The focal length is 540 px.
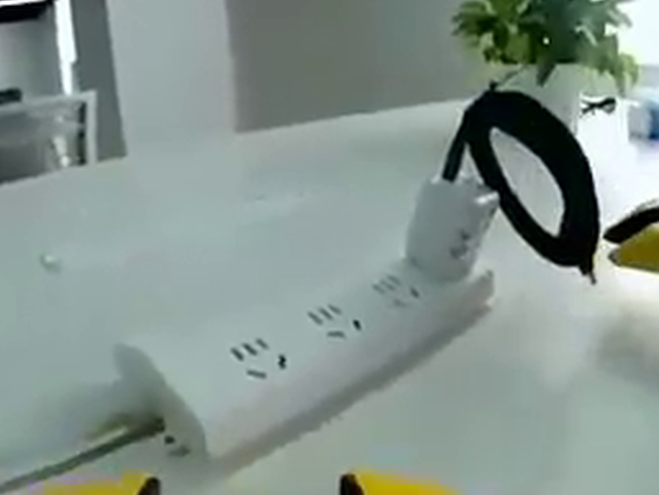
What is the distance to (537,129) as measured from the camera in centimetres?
22.4

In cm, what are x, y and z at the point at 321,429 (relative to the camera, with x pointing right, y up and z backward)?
(-0.1, -7.4, -21.2)

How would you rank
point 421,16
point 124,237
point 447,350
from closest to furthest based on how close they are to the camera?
point 447,350, point 124,237, point 421,16

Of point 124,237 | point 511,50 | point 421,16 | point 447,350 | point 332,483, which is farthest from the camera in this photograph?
point 421,16

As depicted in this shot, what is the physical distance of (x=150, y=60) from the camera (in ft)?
7.702

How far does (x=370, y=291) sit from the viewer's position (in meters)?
0.282

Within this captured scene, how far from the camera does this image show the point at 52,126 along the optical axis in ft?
4.743

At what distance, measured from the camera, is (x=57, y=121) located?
57.14 inches

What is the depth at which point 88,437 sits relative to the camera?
201 mm

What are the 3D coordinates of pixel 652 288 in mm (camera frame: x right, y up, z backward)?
(214, -29, -307)

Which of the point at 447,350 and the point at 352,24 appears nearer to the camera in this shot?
the point at 447,350

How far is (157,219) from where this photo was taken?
48.2 cm

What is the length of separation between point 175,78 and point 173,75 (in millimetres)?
18

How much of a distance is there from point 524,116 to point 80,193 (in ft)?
1.746

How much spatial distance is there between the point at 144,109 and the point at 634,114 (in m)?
2.144

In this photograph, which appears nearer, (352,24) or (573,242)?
(573,242)

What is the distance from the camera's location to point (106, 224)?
47.5 centimetres

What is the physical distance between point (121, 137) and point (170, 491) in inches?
96.65

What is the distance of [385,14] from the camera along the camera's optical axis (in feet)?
7.865

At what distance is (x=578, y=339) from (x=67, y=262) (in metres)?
0.357

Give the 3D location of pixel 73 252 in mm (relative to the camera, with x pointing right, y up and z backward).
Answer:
(-208, -6, -404)

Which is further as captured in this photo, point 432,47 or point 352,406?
point 432,47

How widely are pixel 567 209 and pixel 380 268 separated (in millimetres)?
111
